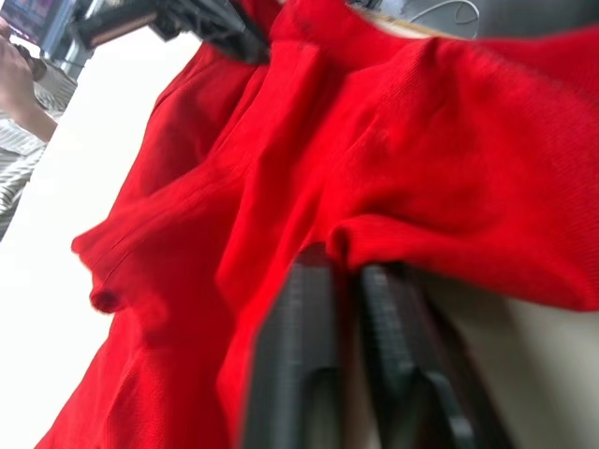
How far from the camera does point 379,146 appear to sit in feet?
0.296

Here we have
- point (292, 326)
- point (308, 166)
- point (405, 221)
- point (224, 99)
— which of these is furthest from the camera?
point (224, 99)

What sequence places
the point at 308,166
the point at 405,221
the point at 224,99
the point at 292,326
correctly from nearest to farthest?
the point at 292,326
the point at 405,221
the point at 308,166
the point at 224,99

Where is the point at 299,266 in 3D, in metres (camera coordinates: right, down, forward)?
(0.000, 0.008, 0.073)

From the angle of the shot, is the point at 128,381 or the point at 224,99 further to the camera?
the point at 224,99

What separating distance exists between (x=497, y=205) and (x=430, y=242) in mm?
19

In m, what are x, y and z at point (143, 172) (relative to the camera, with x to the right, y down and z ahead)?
(-0.073, -0.024, 0.171)

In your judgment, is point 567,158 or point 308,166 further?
point 308,166

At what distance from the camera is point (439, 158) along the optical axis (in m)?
0.087

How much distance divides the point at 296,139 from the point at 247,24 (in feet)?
0.294

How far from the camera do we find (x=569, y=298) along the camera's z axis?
6.5 centimetres

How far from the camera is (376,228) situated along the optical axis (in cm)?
7.6

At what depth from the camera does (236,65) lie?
0.188 metres

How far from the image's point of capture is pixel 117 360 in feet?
0.496

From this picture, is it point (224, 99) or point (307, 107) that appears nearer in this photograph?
point (307, 107)

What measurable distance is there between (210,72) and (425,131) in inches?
5.54

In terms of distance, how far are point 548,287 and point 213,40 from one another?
0.616ft

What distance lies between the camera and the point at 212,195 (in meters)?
0.132

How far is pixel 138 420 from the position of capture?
0.340 feet

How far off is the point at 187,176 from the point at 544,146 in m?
0.123

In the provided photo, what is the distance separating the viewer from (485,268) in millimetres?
71

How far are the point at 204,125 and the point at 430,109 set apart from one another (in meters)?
0.121

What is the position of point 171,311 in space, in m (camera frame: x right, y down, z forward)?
(-0.041, 0.028, 0.117)
